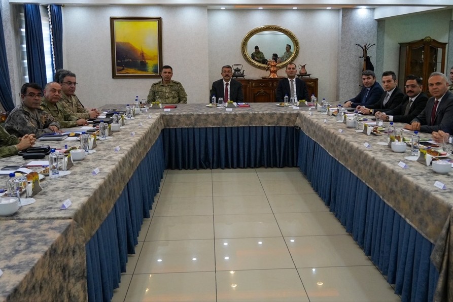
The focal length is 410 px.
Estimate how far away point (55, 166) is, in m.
2.457
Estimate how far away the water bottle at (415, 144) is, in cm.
305.5
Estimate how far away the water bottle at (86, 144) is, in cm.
310.7
